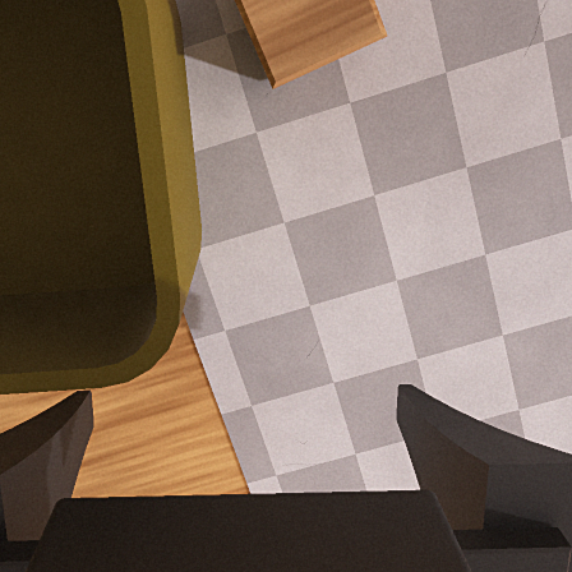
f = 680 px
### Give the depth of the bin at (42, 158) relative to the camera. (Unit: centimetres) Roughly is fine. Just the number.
18

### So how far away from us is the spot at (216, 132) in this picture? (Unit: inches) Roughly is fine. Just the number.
7

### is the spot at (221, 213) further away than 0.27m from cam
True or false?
False.

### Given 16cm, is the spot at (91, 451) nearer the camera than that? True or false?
False.

